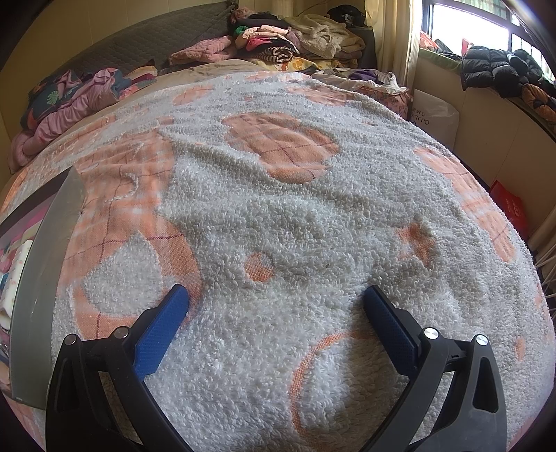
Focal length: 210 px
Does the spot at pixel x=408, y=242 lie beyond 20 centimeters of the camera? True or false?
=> false
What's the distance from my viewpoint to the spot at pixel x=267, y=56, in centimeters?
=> around 100.8 centimeters
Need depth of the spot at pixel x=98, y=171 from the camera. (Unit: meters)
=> around 0.186 meters
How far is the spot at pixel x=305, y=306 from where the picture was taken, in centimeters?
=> around 8.9 centimeters
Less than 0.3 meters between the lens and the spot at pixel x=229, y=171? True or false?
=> true
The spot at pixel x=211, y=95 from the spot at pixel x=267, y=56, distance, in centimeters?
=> around 103.8 centimeters
